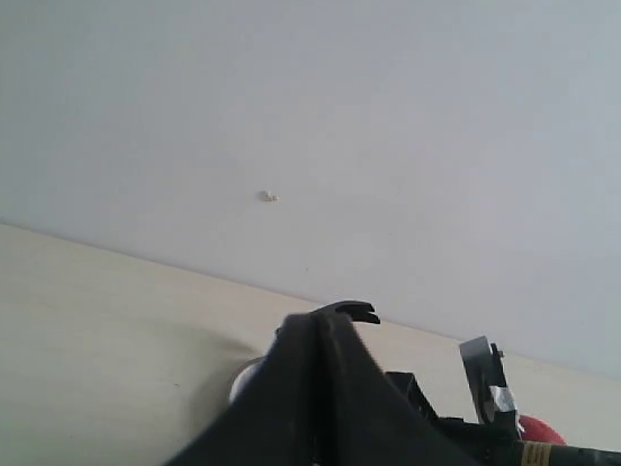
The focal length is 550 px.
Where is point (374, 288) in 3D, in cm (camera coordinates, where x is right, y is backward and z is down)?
(8.7, -76.2, 7.6)

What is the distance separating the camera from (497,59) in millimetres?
652

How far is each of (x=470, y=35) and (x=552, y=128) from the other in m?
0.170

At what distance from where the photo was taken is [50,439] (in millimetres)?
389

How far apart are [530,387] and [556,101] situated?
0.384 meters

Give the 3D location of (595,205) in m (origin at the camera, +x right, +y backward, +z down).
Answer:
(0.391, -0.761, -0.038)

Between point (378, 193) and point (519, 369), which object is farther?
point (519, 369)

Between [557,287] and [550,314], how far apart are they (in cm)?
4.6

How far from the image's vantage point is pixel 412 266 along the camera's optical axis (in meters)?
0.756

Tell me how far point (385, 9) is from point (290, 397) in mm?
596

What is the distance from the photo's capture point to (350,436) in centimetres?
7.3

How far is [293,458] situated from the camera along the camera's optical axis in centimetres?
6.8

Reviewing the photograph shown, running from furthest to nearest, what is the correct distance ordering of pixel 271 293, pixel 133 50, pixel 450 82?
1. pixel 271 293
2. pixel 450 82
3. pixel 133 50

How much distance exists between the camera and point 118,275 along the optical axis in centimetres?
62.4

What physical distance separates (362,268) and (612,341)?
433 mm

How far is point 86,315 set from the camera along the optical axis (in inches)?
20.99

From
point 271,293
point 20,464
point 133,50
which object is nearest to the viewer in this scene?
point 20,464

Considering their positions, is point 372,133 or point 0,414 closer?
point 0,414

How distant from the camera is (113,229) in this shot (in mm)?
664

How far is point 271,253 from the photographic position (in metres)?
0.713

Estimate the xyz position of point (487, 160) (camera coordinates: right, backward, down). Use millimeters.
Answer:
(227, -706, -93)

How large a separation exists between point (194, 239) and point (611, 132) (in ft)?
1.816
